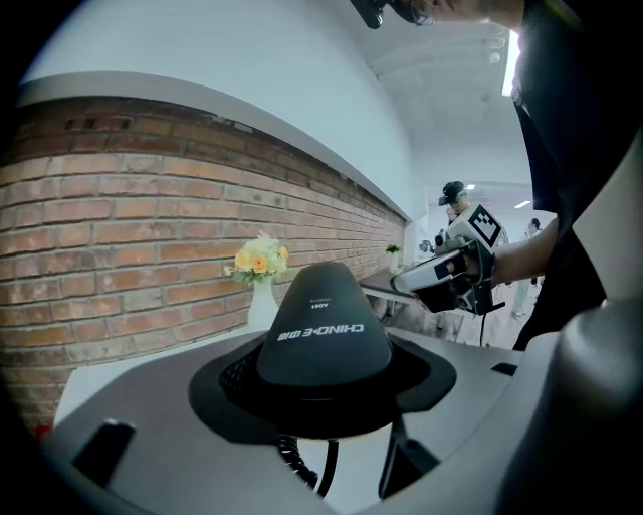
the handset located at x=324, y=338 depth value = 0.083 metres
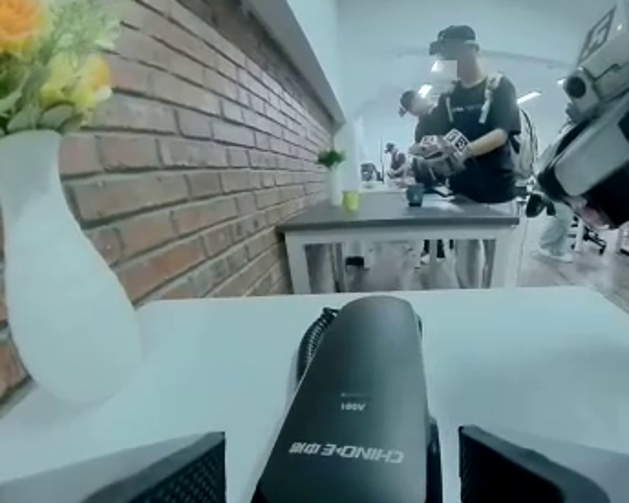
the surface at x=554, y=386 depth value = 0.127 metres
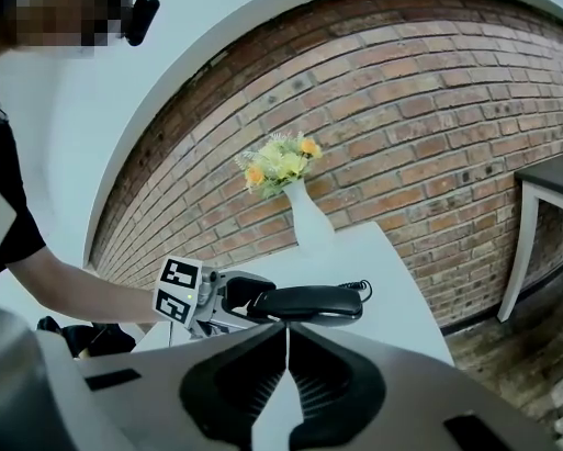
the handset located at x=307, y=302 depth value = 0.215 metres
